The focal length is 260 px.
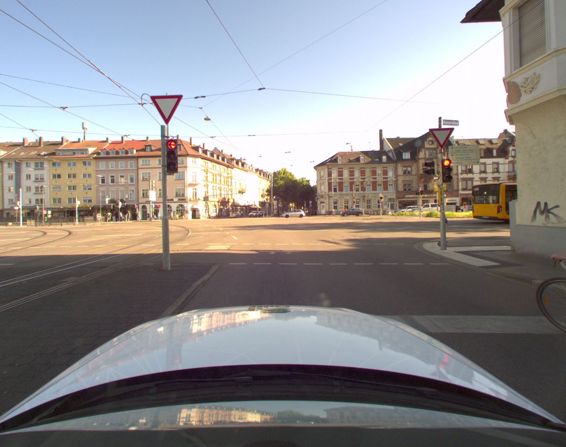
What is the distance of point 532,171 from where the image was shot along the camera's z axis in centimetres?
752

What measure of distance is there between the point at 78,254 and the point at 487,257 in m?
12.7

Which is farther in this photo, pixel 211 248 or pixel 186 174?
pixel 186 174

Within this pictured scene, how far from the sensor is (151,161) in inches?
2184

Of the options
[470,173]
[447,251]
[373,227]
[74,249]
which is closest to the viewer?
[447,251]

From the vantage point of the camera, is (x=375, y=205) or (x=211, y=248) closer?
(x=211, y=248)

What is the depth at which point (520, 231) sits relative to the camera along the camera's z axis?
7859 mm

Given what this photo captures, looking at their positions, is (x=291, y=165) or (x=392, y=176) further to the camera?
(x=392, y=176)

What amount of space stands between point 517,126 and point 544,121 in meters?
0.86

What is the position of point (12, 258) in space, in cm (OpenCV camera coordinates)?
(-887, 113, 790)

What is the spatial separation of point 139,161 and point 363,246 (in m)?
59.3

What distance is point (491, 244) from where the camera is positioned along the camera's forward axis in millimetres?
10057

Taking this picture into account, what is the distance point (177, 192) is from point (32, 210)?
3381 cm

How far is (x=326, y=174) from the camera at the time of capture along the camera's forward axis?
57816 mm

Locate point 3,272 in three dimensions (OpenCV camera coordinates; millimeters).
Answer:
(-6828, 1171, 5885)

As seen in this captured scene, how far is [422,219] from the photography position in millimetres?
27814

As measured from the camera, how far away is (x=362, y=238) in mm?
12645

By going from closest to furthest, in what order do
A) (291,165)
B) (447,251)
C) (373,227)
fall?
(447,251), (373,227), (291,165)

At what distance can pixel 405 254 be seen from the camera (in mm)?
8785

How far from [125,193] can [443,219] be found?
59273mm

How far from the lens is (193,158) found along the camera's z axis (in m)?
56.6

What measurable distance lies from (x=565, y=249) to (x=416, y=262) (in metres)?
4.42

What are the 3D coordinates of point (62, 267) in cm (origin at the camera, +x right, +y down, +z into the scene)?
(-588, 114, 654)
